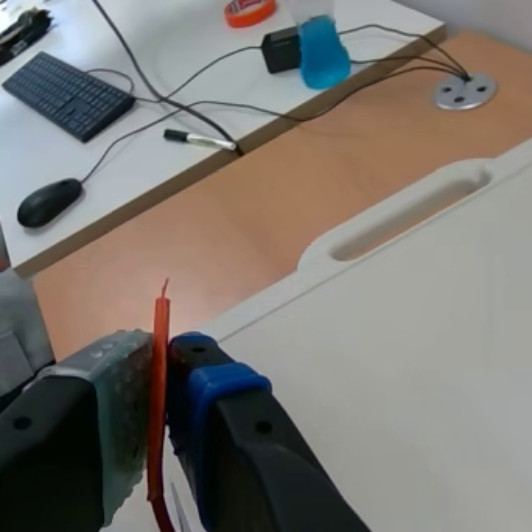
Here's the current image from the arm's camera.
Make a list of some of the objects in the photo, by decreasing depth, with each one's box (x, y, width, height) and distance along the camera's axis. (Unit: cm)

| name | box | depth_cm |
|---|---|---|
| black keyboard | [3, 53, 132, 90] | 101.0 |
| black power adapter | [261, 26, 39, 49] | 86.8 |
| black computer mouse | [17, 179, 67, 50] | 85.2 |

